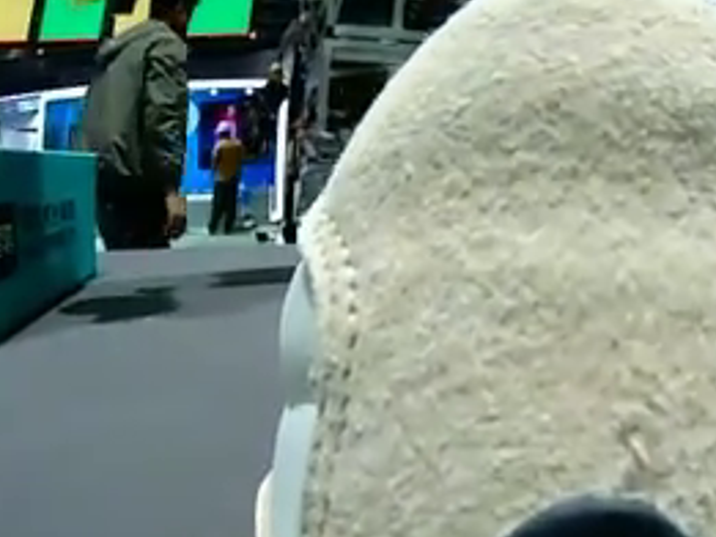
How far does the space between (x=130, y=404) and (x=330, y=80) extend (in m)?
2.21

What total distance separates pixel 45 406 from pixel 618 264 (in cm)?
29.6

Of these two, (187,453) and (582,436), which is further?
(187,453)

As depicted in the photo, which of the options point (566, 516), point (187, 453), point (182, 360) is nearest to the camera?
point (566, 516)

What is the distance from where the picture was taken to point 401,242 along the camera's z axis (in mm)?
58

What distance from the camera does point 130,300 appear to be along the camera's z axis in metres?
0.52

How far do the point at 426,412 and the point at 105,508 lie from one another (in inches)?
6.77

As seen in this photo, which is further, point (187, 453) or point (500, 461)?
point (187, 453)

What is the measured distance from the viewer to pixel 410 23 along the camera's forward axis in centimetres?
225.3

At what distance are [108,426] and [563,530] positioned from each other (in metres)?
0.25

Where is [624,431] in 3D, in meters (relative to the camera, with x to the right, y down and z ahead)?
(0.024, 0.015, 0.047)

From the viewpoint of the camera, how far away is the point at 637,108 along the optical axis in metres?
0.05

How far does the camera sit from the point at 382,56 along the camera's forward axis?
7.390 feet

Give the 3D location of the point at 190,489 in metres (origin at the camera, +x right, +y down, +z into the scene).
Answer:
(-0.064, 0.075, 0.194)

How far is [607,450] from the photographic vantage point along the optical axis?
0.05 meters

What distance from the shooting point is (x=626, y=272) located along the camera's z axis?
5.0 cm

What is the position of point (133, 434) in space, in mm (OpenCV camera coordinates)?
(-104, 67, 238)

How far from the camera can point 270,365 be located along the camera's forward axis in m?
0.33

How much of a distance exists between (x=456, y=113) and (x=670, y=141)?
2.2cm

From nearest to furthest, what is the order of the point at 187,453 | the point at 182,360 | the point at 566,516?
the point at 566,516 < the point at 187,453 < the point at 182,360

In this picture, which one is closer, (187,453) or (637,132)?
(637,132)

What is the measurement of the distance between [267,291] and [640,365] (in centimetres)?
52.2

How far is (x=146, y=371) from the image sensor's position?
324 millimetres
